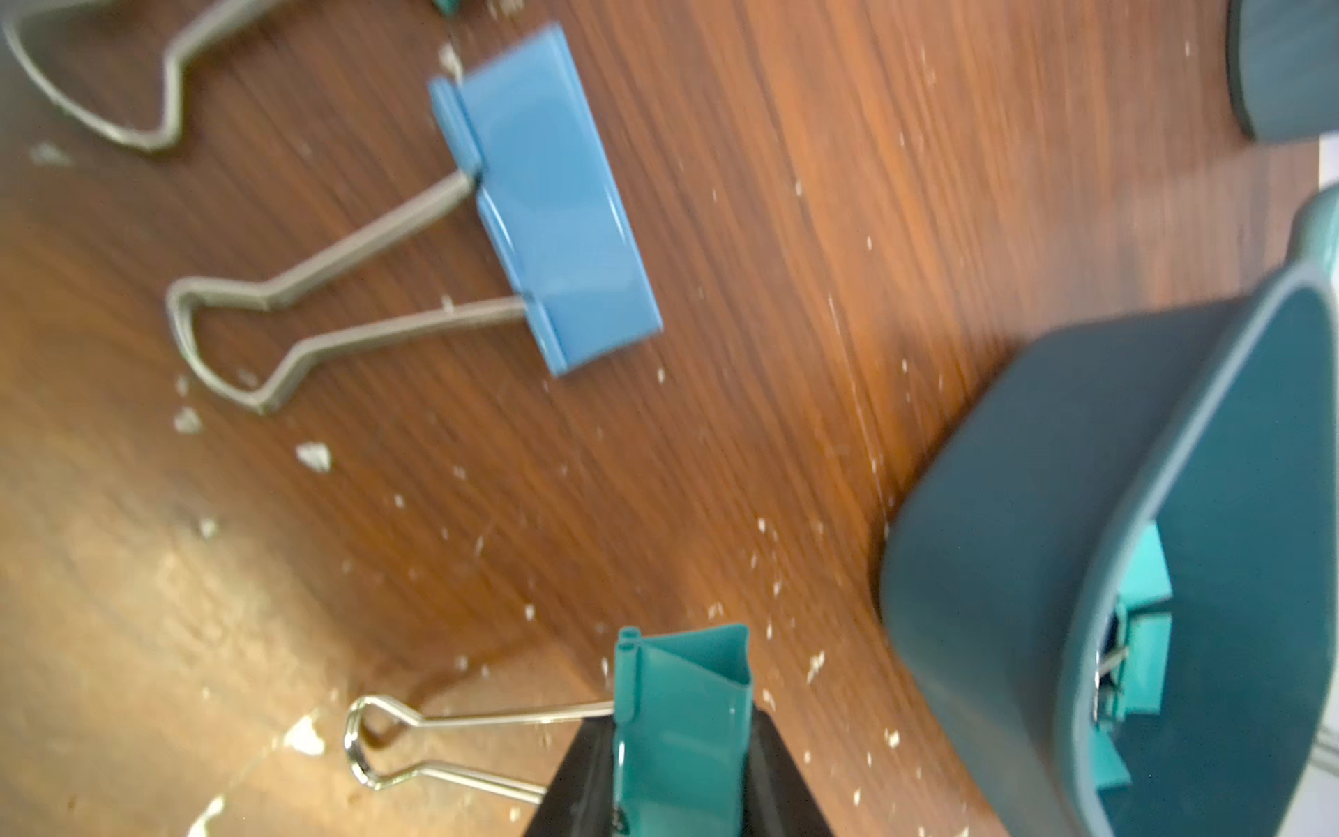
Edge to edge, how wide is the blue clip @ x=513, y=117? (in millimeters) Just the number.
26
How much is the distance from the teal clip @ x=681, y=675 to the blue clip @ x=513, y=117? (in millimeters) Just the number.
100
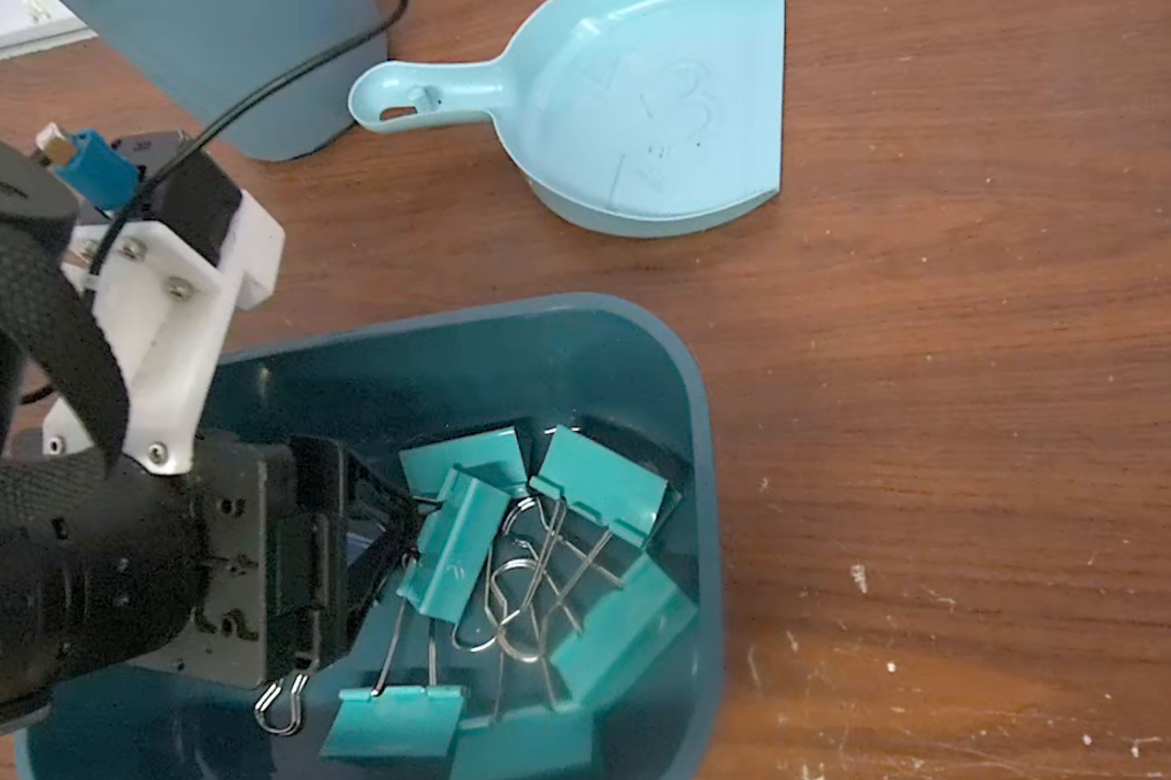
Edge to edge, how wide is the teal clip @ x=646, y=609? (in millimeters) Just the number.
29
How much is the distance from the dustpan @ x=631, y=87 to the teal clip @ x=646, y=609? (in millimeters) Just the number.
245
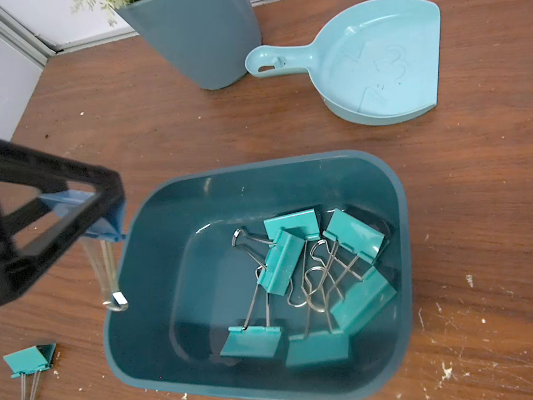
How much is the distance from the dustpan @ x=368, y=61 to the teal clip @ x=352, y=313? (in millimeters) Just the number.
256
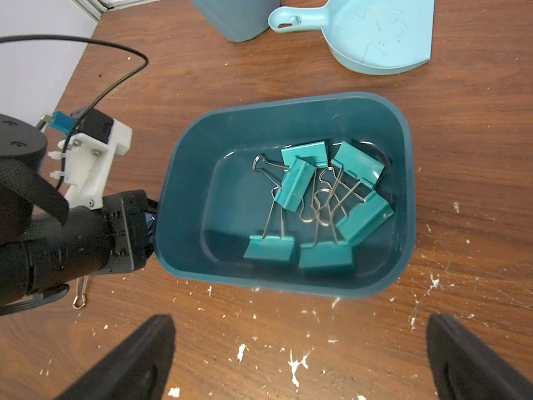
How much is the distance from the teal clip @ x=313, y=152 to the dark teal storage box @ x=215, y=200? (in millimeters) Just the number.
136
